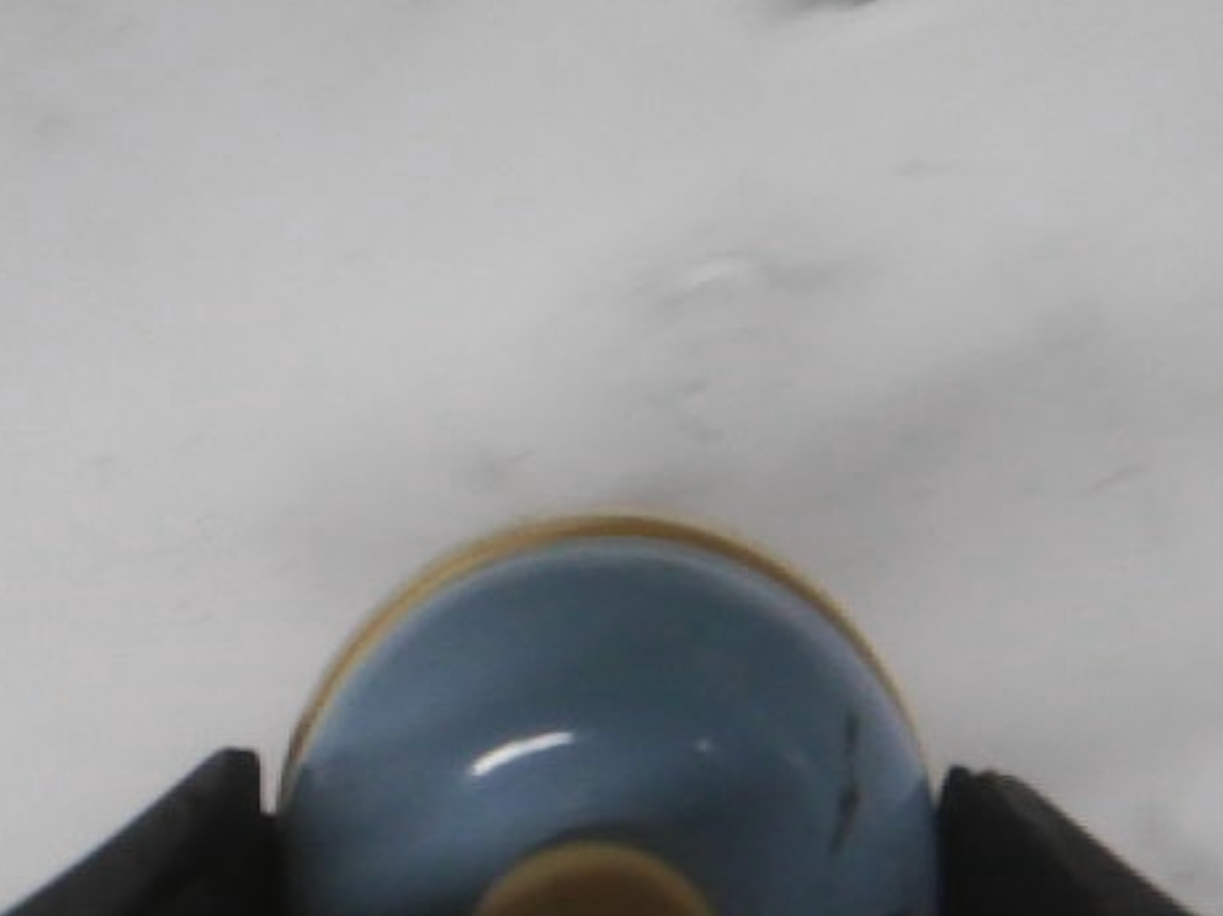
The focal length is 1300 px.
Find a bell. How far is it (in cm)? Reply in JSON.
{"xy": [608, 898], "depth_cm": 9.4}
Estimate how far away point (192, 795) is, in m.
0.104
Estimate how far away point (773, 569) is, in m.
0.184
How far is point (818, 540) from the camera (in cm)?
19.0
